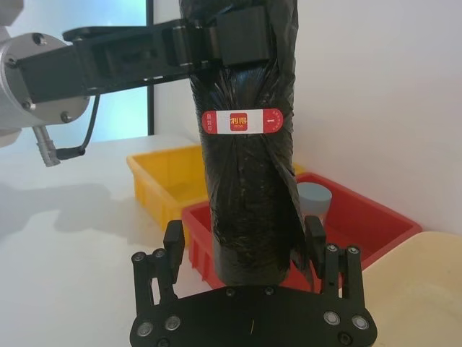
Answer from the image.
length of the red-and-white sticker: 3cm
